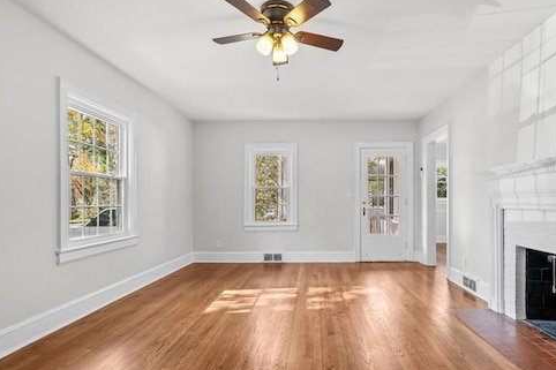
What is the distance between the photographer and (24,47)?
3046 millimetres

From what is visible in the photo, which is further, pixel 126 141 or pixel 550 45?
pixel 126 141

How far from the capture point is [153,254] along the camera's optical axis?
5173 mm

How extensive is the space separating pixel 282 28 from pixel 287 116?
358cm

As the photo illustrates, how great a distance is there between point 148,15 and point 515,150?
3467mm

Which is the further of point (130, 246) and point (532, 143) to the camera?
point (130, 246)

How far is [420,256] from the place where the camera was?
6133 mm

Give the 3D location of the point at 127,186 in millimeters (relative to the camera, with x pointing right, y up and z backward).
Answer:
(-1819, -27, -4562)

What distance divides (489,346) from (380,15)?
2706mm

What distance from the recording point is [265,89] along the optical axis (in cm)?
480

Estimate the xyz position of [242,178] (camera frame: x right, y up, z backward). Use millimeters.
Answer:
(-621, 113, -6661)

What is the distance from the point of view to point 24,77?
3035 mm

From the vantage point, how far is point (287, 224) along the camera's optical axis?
21.4 ft

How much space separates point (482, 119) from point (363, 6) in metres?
2.17

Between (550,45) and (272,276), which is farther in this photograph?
(272,276)

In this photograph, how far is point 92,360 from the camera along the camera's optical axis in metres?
2.58

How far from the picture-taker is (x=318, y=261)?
21.1 feet

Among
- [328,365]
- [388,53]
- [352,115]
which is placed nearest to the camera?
[328,365]

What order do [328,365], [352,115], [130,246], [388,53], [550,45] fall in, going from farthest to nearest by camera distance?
[352,115]
[130,246]
[388,53]
[550,45]
[328,365]

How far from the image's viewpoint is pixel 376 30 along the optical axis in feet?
10.2

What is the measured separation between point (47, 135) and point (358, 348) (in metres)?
3.10

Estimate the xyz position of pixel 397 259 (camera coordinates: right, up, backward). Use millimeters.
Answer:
(2181, -1369, -6276)

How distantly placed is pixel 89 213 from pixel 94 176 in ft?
1.28
